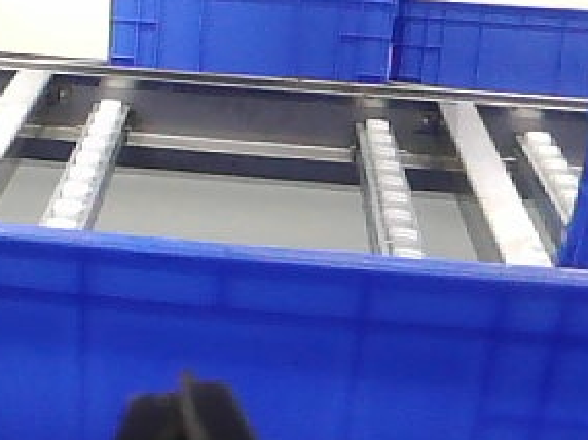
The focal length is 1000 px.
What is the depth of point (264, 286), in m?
0.48
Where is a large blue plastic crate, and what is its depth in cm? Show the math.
Position in the image: (177, 17)
Endpoints: (113, 15), (390, 32)
Size in the image = √((390 − 113)² + (32 − 15)²) = 278 px
Actual size ≈ 39.4 cm
Distance = focal length × actual size ÷ size in the image = 1000 × 39.4 ÷ 278 = 141.7 cm
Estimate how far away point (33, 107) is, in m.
1.07
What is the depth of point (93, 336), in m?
0.51
